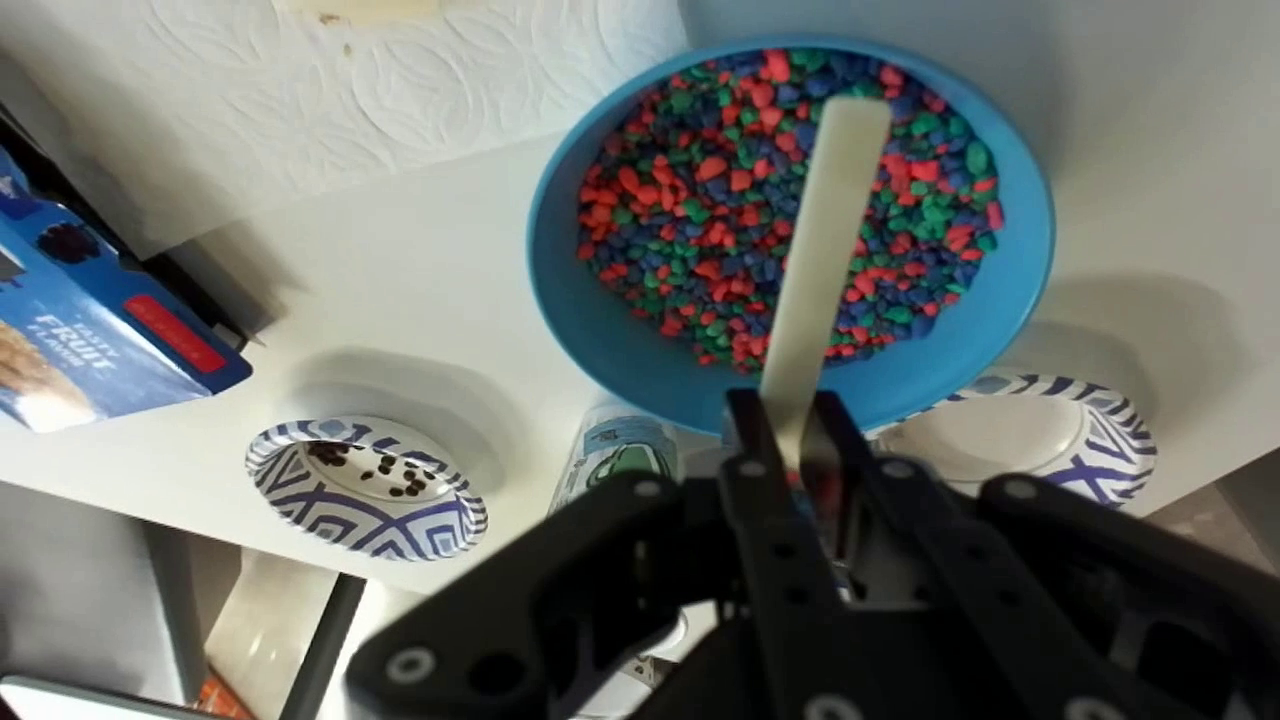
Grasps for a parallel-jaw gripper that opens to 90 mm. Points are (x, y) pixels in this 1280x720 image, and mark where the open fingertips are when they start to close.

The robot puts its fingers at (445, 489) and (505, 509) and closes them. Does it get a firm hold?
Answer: Yes

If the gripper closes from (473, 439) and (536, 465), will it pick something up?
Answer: No

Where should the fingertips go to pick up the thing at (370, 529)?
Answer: [[446, 489], [508, 504]]

